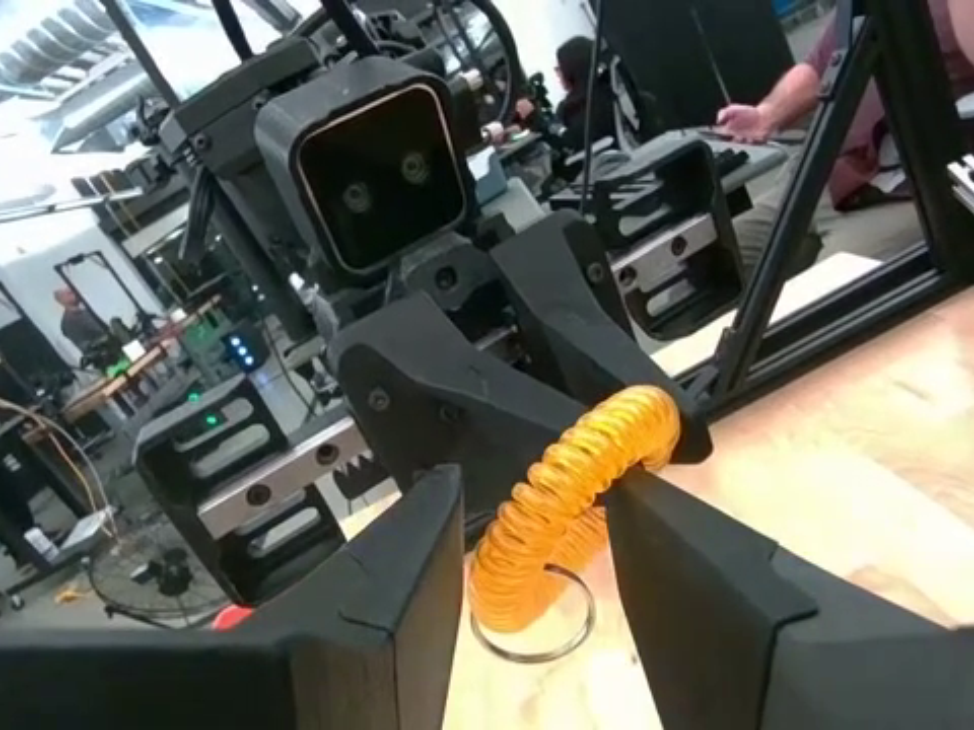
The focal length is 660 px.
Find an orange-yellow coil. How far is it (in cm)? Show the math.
Pixel: (546, 530)
Opposite edges: (477, 617), (663, 389)
Size in pixels = √((663 - 477)² + (617 - 389)²) = 294 px
Physical size ≈ 5.0 cm
Depth = focal length × physical size / size in pixels = 660 × 5.0 / 294 = 11.2 cm
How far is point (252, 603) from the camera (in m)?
0.18
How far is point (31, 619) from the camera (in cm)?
353.6
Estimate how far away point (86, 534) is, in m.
3.80
